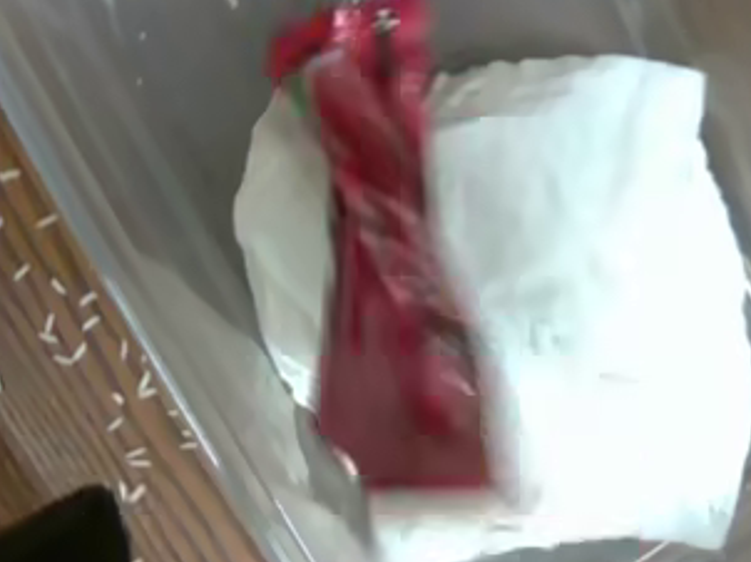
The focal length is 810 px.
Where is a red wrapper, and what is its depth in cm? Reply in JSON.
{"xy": [349, 60], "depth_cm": 21.7}
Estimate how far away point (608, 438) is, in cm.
26.3
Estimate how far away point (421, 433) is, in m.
0.227
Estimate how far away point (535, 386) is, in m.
0.253
